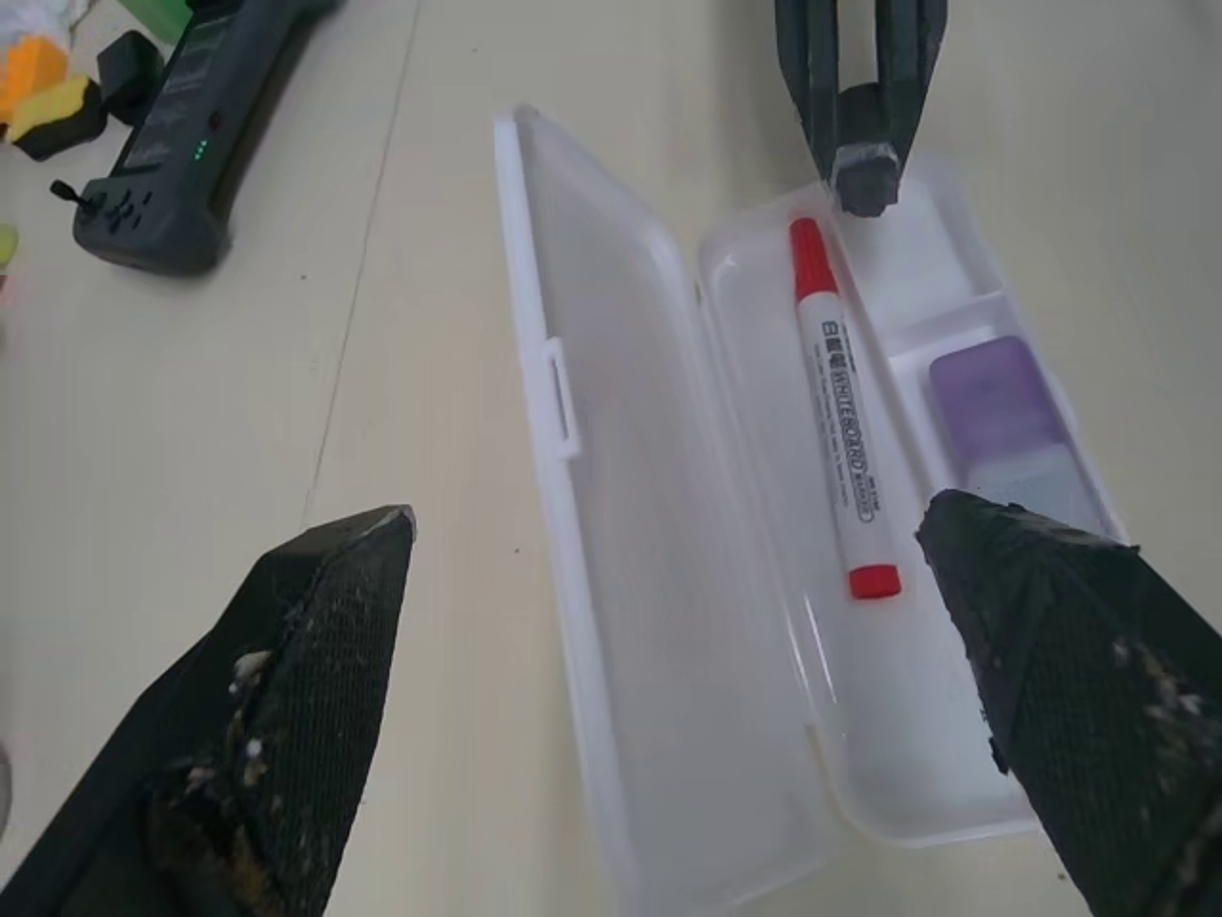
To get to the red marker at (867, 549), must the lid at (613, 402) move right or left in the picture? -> right
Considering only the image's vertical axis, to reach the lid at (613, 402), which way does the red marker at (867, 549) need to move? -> up
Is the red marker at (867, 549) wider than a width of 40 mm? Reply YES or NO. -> NO.
